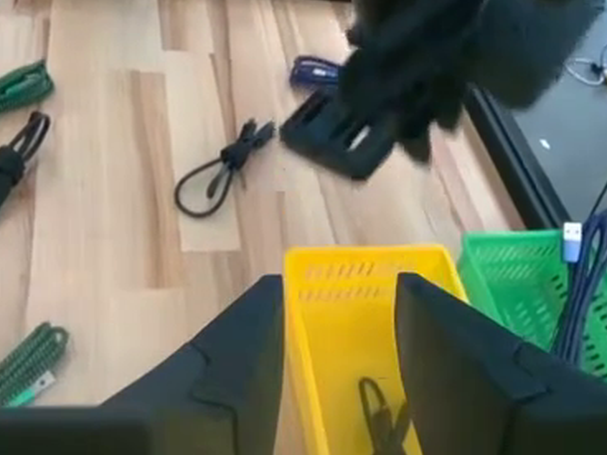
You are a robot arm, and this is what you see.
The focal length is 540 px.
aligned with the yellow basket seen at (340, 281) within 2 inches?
No.

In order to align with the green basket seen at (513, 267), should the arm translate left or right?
Right.

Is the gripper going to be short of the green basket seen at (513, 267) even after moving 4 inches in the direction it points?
Yes.

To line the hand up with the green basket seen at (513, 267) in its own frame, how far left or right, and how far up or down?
Move the gripper 6 inches right and 5 inches down.

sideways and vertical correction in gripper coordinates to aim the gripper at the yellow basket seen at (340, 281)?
1 inch to the right, then 4 inches down.

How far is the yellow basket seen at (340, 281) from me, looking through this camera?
14 inches.

